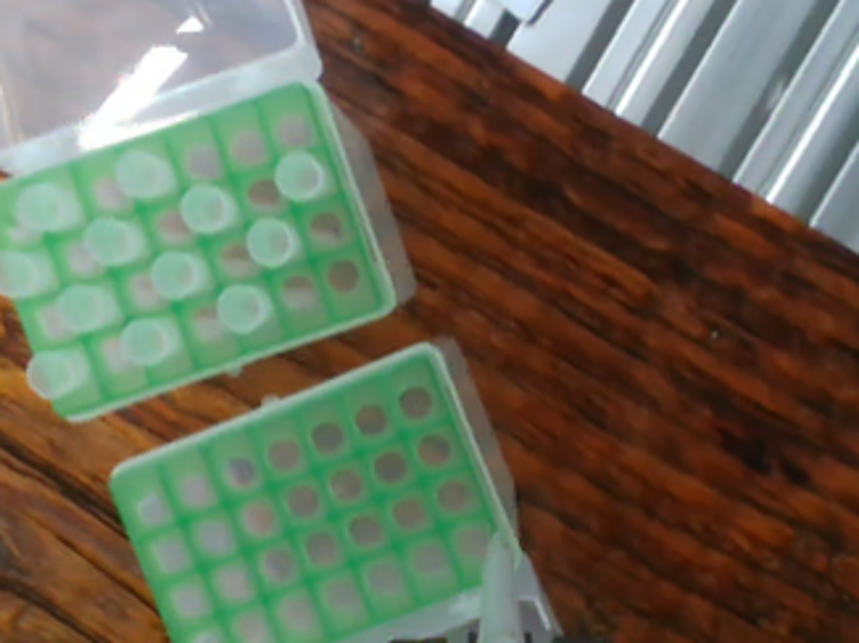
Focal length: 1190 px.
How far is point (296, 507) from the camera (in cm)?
41.1
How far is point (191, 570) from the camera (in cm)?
41.2
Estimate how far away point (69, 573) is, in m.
0.552
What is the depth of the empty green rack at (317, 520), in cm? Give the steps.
Actual size ≈ 8.4 cm
Edge pixels: (277, 403), (368, 627)
Apparent size = √((368 - 277)² + (627 - 403)²) = 242 px
Distance = focal length × actual size / apparent size = 1190 × 8.4 / 242 = 41.3 cm
